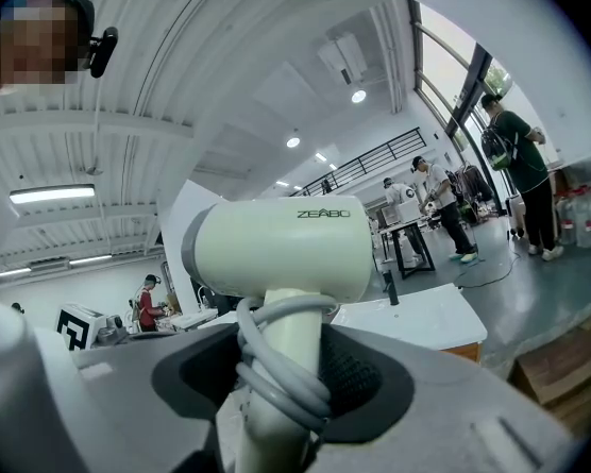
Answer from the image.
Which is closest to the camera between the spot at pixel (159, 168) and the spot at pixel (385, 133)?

the spot at pixel (159, 168)

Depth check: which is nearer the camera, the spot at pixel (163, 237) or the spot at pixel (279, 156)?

the spot at pixel (163, 237)

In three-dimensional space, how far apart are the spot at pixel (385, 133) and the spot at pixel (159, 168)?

7.07 metres

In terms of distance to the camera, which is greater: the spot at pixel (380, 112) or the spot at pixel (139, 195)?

the spot at pixel (380, 112)

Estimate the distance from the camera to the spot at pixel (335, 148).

6.62 metres

